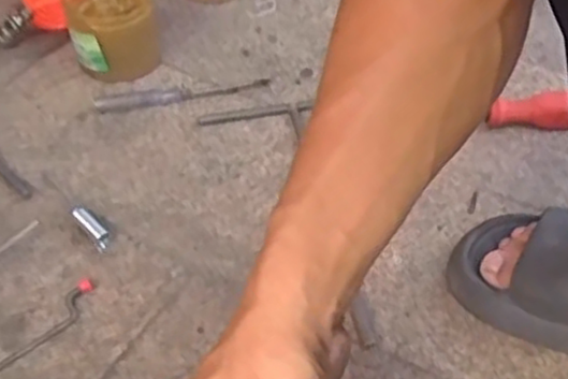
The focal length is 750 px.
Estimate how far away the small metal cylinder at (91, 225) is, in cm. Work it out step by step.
Endpoints: (73, 207), (107, 247)
Physical span ≈ 4.3 cm
Span in the image = √((107 − 73)² + (247 − 207)²) = 52 px
Distance = focal length × physical span ÷ span in the image = 750 × 4.3 ÷ 52 = 62.0 cm
